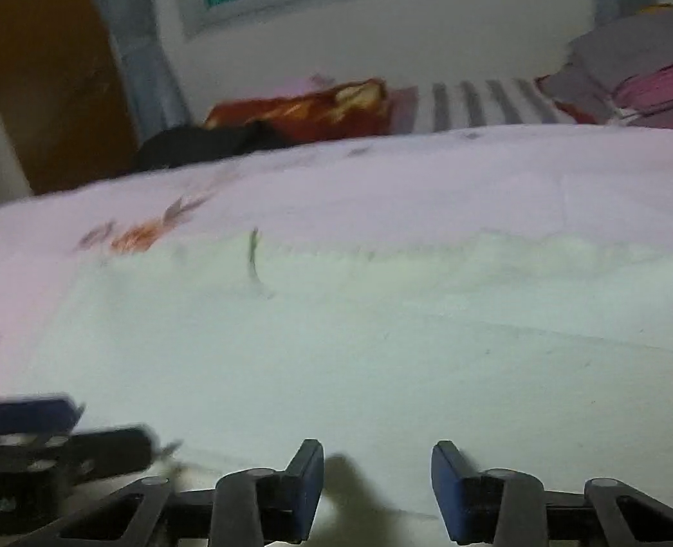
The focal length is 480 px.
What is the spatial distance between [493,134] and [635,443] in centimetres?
33.5

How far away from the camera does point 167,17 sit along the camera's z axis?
166.4cm

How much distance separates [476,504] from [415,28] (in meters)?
1.80

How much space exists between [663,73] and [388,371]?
1.25 meters

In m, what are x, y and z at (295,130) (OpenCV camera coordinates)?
(-0.105, -0.353, 1.152)

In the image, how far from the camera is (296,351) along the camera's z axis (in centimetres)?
22.4

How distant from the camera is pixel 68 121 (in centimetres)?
191.7

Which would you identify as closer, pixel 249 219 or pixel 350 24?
pixel 249 219

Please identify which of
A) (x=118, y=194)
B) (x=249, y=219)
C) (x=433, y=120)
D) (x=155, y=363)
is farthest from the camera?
(x=433, y=120)

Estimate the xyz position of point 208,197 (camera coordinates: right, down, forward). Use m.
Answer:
(-0.112, -0.068, 0.410)

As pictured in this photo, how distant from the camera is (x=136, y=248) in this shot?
35.6 cm

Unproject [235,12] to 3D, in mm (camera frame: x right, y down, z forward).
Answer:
(-409, -1030, 1660)

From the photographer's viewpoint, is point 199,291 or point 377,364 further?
point 199,291

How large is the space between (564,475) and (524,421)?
2.8 centimetres

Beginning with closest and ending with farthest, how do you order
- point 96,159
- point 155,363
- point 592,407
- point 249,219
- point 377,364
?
1. point 592,407
2. point 377,364
3. point 155,363
4. point 249,219
5. point 96,159

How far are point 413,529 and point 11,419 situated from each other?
0.19 metres

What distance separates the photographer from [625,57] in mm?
1096

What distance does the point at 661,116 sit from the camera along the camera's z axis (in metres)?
0.95

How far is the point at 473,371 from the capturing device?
191mm

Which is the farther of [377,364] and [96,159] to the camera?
[96,159]

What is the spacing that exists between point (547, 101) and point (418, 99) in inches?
16.71

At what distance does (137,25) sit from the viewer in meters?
1.59

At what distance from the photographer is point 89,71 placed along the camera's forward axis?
177.4cm
